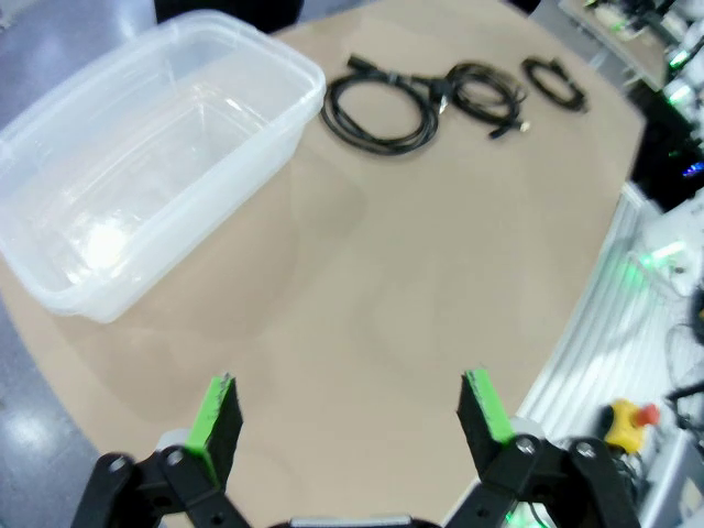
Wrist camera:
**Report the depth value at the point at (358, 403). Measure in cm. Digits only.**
36.0

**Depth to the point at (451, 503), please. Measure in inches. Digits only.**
13.2

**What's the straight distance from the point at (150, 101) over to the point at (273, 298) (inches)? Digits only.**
11.4

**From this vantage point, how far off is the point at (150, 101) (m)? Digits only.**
0.413

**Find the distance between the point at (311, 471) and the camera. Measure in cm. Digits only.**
32.4

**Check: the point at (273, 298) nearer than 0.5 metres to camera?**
yes

